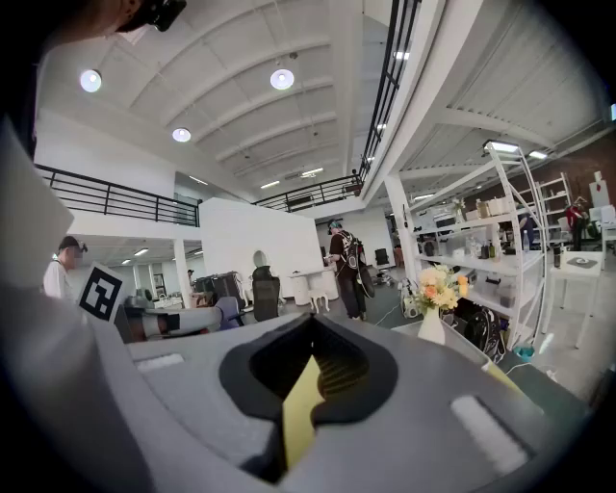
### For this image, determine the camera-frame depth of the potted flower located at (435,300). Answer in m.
roughly 0.34 metres

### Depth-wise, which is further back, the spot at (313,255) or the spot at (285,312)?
the spot at (313,255)

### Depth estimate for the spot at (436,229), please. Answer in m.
roughly 1.53 metres

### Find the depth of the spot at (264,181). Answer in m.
roughly 7.24 metres

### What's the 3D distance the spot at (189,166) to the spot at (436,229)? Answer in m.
roughly 7.07 metres

